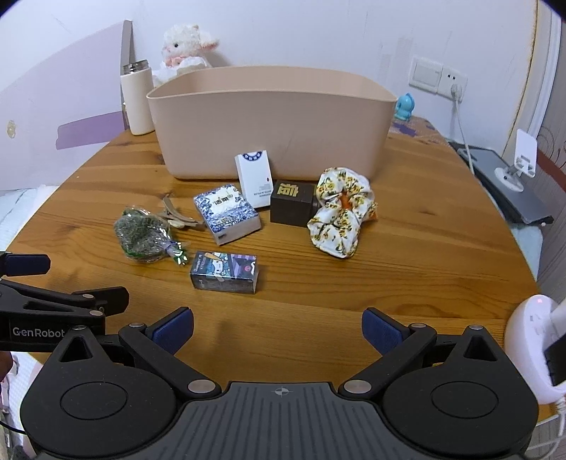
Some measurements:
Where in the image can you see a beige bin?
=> (270, 131)
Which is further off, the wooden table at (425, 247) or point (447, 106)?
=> point (447, 106)
